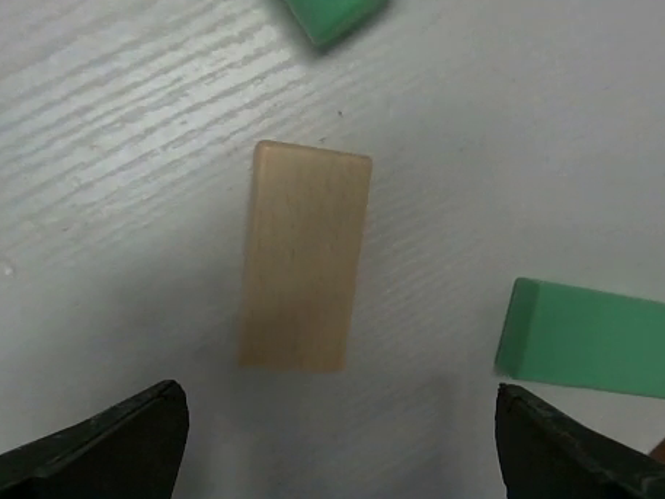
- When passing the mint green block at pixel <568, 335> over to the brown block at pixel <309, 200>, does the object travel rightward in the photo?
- No.
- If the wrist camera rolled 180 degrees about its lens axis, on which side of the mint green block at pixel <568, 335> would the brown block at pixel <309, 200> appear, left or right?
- Right.
